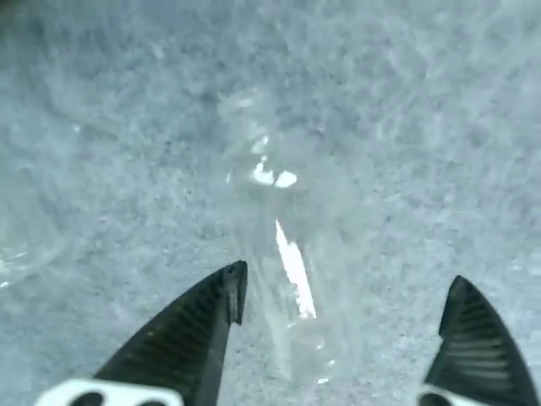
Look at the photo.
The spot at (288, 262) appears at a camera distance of 174 millimetres.
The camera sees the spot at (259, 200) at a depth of 163 millimetres.
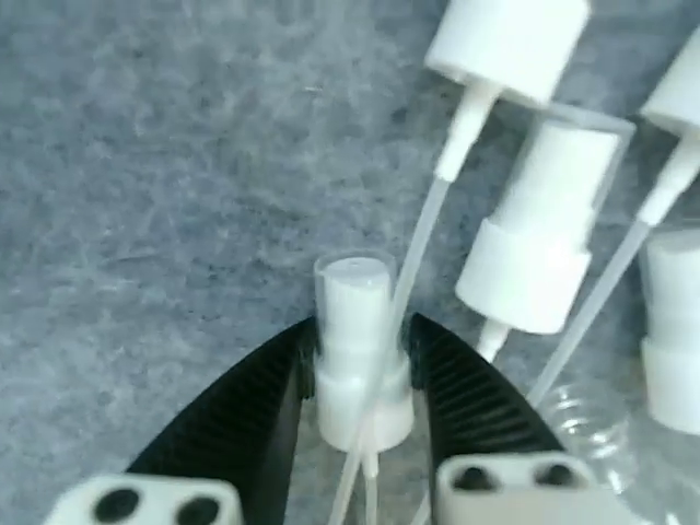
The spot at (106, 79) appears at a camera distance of 87 millimetres.
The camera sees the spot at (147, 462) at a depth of 84 millimetres.
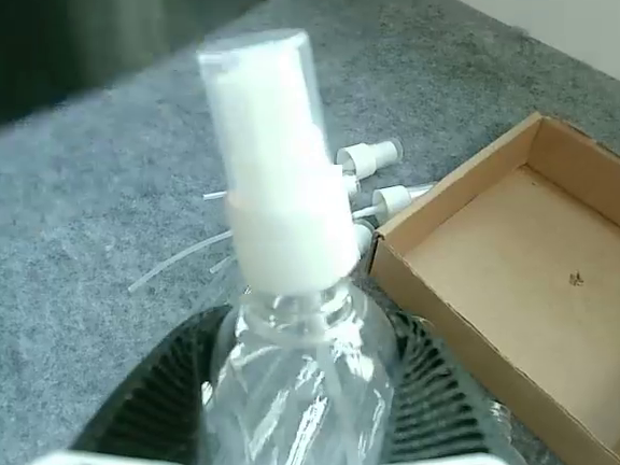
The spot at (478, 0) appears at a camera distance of 451 millimetres.
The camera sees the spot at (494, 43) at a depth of 421 millimetres.
